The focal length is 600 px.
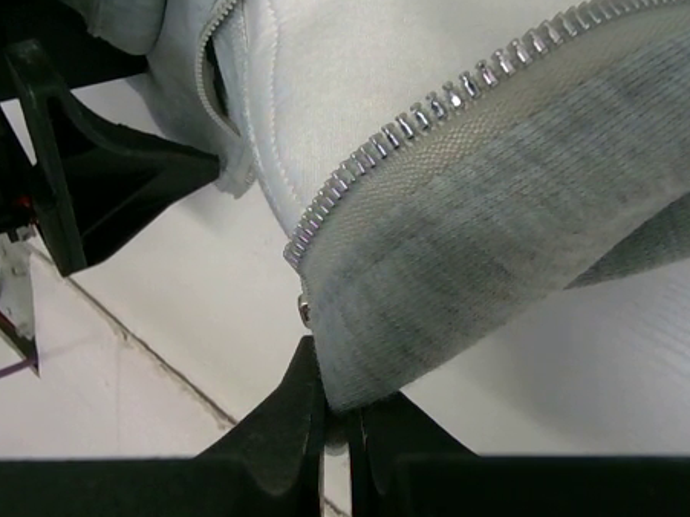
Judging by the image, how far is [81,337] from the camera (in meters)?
0.453

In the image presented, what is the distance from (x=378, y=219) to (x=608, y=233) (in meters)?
0.037

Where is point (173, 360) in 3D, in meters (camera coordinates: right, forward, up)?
(-0.109, 0.384, -0.065)

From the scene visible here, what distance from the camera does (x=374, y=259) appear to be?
0.098m

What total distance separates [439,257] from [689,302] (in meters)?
0.126

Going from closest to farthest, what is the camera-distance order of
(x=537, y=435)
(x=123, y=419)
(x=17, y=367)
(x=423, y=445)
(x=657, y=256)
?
(x=423, y=445), (x=657, y=256), (x=537, y=435), (x=123, y=419), (x=17, y=367)

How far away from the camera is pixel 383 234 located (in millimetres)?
97

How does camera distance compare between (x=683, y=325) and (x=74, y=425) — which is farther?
(x=74, y=425)

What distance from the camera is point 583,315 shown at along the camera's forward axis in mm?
203

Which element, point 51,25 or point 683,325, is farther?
point 51,25

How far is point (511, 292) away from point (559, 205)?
16 millimetres

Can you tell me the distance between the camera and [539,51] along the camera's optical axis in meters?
0.093

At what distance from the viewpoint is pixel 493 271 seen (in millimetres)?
94

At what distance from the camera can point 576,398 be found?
0.698 feet

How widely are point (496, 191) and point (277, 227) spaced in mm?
207

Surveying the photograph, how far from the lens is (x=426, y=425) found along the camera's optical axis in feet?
0.292

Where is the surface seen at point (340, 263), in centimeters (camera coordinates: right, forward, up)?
(-0.1, 10.3, -0.1)
